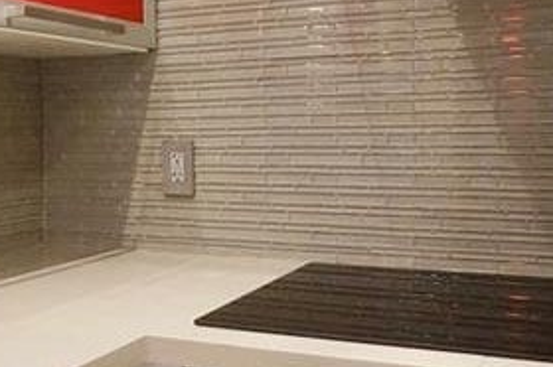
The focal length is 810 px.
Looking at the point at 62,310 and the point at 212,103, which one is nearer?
the point at 62,310

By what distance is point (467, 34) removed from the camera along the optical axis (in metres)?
1.53

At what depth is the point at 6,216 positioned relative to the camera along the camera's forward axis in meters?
1.75

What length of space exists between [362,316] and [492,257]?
442 millimetres

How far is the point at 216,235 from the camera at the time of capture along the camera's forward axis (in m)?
1.73

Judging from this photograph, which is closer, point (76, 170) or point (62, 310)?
point (62, 310)

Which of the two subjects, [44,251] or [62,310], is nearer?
[62,310]

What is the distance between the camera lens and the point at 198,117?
1.72 metres

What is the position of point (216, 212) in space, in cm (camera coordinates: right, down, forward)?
(-13, 6, 172)

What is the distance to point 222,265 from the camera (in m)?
1.63

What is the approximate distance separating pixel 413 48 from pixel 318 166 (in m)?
0.29

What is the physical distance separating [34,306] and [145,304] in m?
0.17

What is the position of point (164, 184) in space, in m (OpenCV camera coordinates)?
(-0.24, 0.00, 1.75)

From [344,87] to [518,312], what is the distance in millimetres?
564

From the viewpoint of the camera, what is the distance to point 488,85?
152cm

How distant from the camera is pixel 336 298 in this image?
1.31 m

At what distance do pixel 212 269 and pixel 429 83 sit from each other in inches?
21.2

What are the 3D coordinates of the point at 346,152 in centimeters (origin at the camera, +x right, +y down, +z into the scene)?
(13, -6, 162)

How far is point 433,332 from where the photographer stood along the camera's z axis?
3.68ft

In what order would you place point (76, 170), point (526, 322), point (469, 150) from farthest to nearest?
point (76, 170) > point (469, 150) > point (526, 322)

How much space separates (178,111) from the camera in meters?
1.73

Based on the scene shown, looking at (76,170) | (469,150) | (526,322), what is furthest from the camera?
(76,170)

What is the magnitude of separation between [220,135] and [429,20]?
473 millimetres
